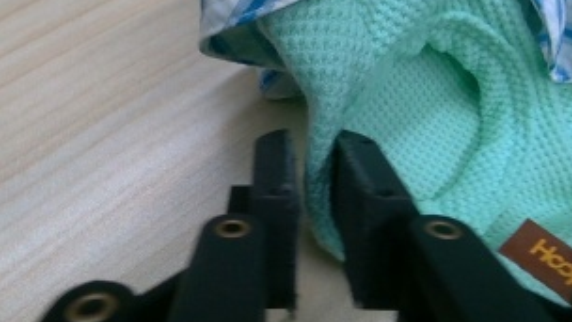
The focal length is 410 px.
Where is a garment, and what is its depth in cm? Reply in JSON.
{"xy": [405, 48], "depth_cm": 10.0}
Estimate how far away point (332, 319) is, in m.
0.11
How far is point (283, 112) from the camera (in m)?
0.13
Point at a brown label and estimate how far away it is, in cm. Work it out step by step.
Pixel: (533, 247)
Edge pixels: (545, 283), (571, 248)
Size in pixels = √((571 - 545)² + (283 - 248)²) = 44 px
True size ≈ 1.1 cm
Depth = focal length × true size / size in pixels = 410 × 1.1 / 44 = 10.3 cm
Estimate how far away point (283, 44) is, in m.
0.08
